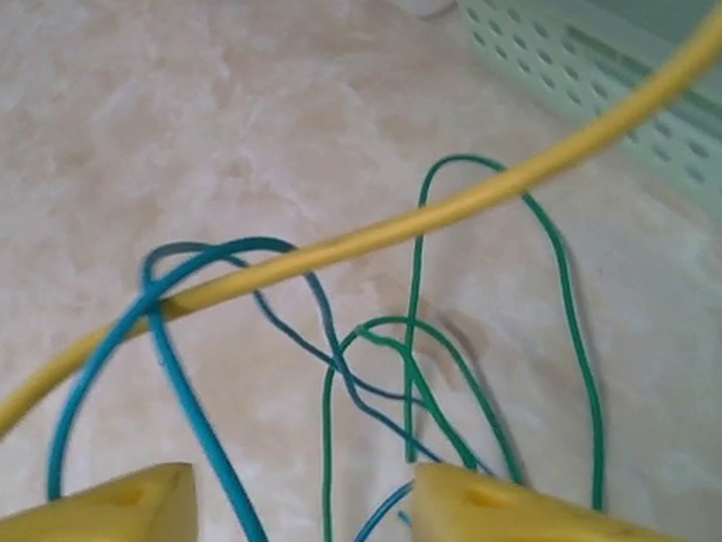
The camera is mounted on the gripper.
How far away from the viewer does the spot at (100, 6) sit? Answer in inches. Roughly 18.8 in.
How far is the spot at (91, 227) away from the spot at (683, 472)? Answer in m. 0.300 m or so.
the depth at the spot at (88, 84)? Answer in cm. Approximately 43.2 cm.
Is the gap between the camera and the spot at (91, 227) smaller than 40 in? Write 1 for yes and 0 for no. 1
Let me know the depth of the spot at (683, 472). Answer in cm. 23.1 cm.
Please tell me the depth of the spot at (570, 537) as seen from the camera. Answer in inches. Roughly 2.9 in.
